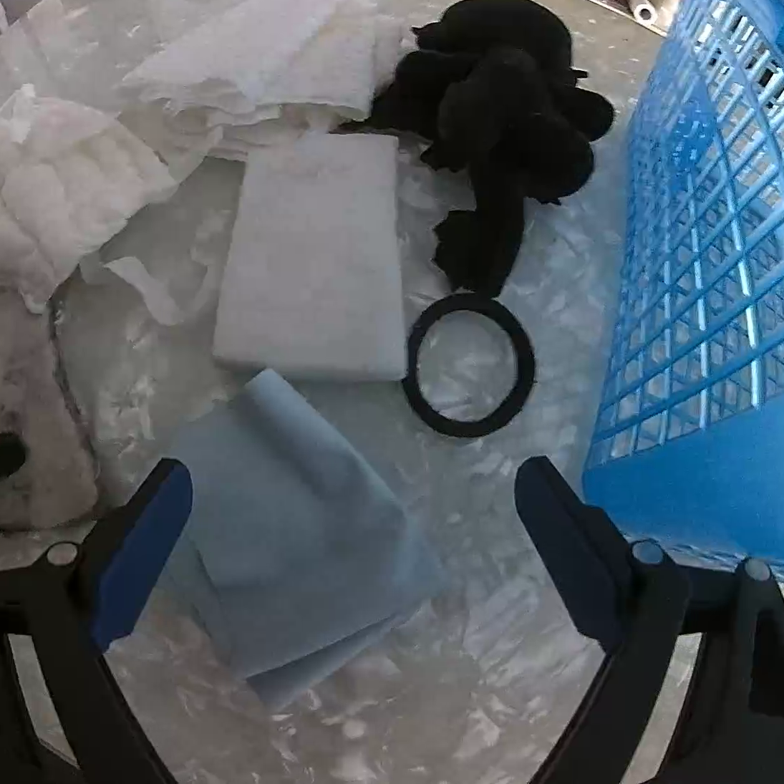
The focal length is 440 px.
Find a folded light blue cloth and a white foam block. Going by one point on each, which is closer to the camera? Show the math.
Folded light blue cloth: pixel (295, 540), depth ~ 13.3 cm
White foam block: pixel (316, 255), depth ~ 16.8 cm
Compare the depths: 13.3 < 16.8
Closer: folded light blue cloth
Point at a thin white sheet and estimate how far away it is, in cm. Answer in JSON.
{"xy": [281, 46], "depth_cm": 17.4}
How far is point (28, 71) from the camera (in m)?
0.242
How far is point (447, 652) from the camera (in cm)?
13.0
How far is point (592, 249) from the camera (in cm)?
18.8
